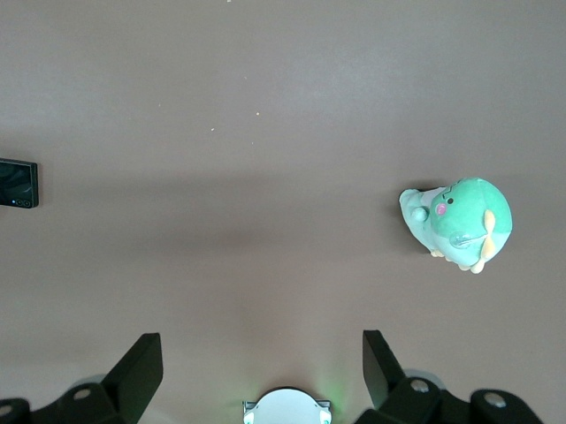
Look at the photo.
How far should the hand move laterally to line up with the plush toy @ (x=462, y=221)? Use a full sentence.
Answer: The lateral offset of the plush toy @ (x=462, y=221) from the gripper fingertips is 0.248 m right.
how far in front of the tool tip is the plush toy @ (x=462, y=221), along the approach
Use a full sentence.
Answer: The axial distance from the jaws to the plush toy @ (x=462, y=221) is 0.286 m.
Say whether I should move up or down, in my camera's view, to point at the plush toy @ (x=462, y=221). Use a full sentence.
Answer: To be aimed dead at the plush toy @ (x=462, y=221), I should move in my camera view up.
